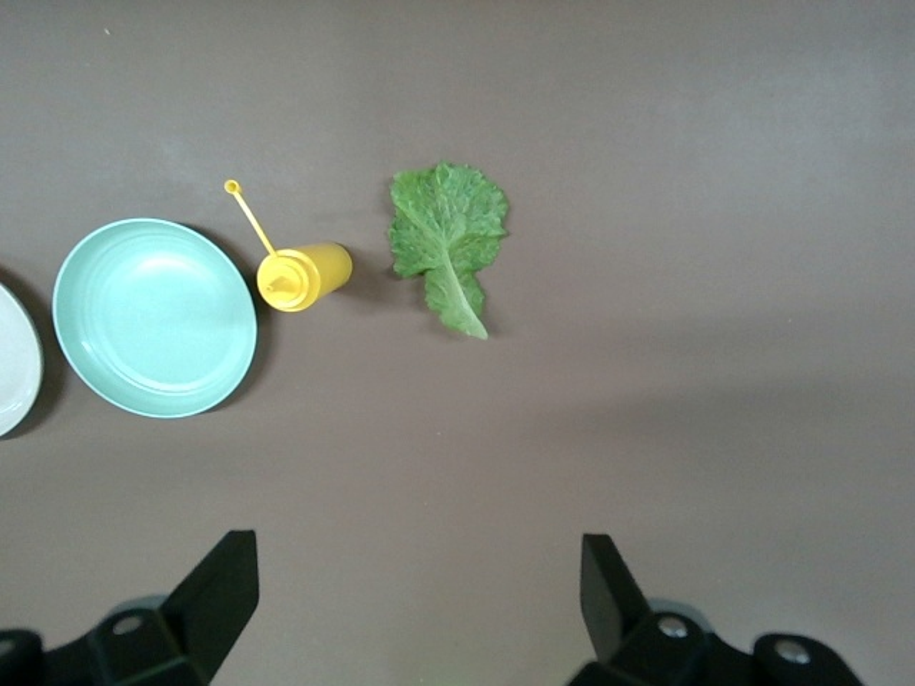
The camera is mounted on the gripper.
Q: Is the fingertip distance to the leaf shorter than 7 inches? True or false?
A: false
